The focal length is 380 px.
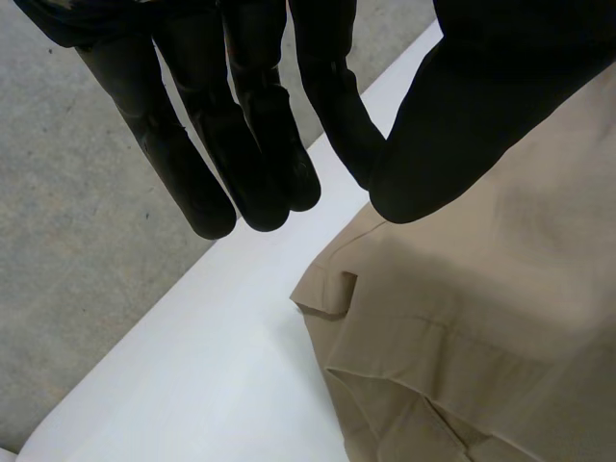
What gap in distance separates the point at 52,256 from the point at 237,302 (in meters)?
0.28

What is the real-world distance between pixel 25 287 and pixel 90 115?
0.768 feet

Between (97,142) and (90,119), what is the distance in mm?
29

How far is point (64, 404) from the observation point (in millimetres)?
503

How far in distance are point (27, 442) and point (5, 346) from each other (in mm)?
134

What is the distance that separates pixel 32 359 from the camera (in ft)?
1.64

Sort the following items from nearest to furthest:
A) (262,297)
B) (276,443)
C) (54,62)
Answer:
(276,443)
(262,297)
(54,62)

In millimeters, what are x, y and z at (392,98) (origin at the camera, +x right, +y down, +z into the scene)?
(116, -189, 526)

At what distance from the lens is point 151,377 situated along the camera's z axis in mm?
387

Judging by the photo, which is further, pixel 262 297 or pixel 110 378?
pixel 110 378

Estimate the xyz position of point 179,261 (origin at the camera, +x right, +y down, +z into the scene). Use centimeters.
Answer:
(-19.2, 4.0, 55.9)

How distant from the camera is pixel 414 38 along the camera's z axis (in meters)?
0.67

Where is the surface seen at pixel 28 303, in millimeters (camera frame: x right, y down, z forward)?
(-363, 90, 484)

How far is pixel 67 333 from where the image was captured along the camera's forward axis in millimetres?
511

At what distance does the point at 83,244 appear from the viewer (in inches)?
19.60

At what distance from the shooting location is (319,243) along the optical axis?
0.36 metres

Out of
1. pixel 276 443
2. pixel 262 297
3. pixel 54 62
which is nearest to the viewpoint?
pixel 276 443

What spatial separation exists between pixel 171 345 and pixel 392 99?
0.42 m

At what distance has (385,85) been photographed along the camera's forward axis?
1.930 feet

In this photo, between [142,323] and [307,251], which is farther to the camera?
[142,323]

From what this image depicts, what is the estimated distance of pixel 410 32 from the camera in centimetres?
66.3

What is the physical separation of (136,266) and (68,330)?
0.399 ft

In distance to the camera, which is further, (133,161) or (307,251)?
(133,161)
